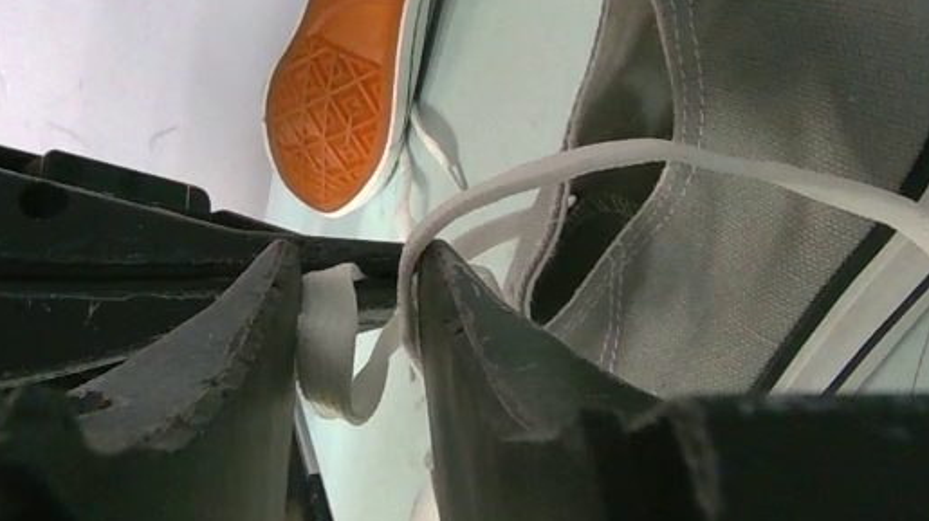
How far is it from the fingertips to the orange sole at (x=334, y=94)?
28.8 cm in a straight line.

From the jaws, how far left or right is the grey shoe at (x=834, y=47)?
8.1 cm to the right to line up with the grey shoe at (x=834, y=47).

